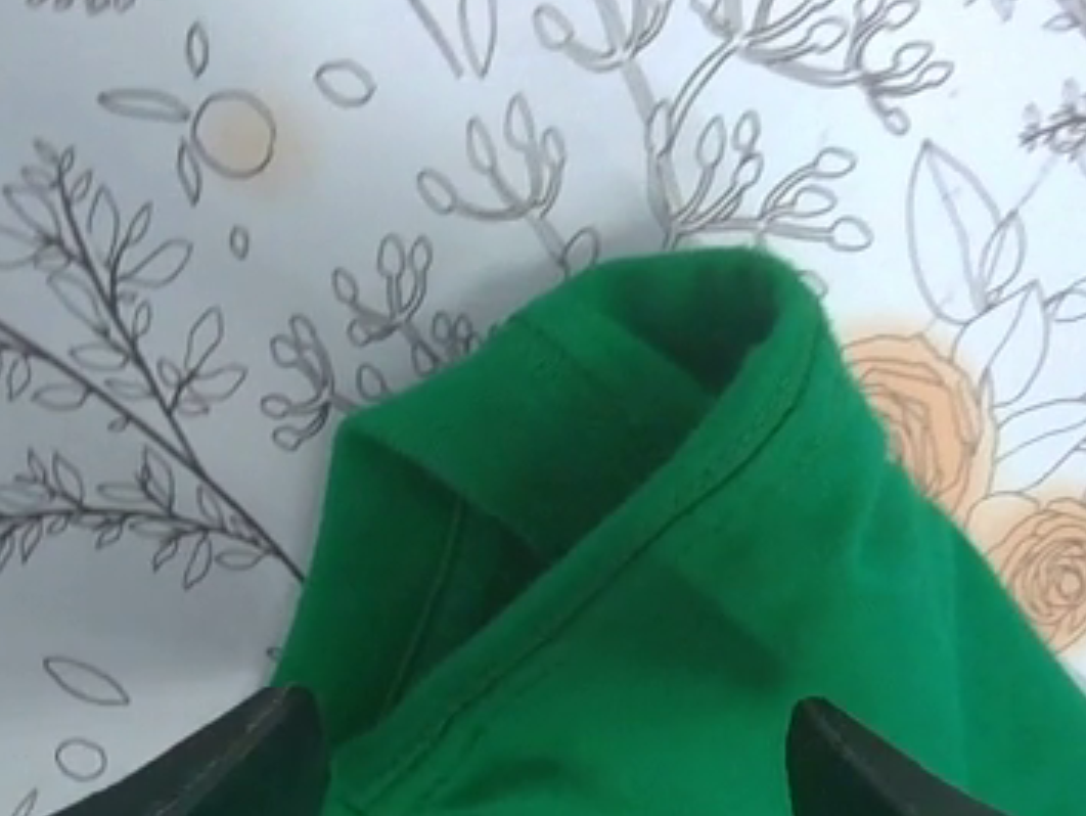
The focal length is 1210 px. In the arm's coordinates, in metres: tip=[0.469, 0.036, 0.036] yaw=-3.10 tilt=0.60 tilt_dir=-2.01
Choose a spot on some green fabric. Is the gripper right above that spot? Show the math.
Green fabric: at (633, 532)
Going straight down, the gripper lands at: (525, 697)
Gap right in the image ≈ 0.009 m
Gap up in the image ≈ 0.026 m
Image right, in the arm's axes = (cos(yaw), sin(yaw)) = (cos(-3.10), sin(-3.10)) = (-0.999, -0.042)
Image up, in the arm's axes = (-sin(yaw), cos(yaw)) = (0.042, -0.999)
Move = gap right × image right + gap up × image up = 0.009 × (-0.999, -0.042) + 0.026 × (0.042, -0.999) = (-0.008, -0.026) m
Goal = tip + move = (0.469, 0.036) + (-0.008, -0.026) = (0.461, 0.010) m
Distance to move = √((-0.008)² + (-0.026)²) = 0.027 m
Lined up (within 0.02 m)? 0.027 ≥ 0.02, so no
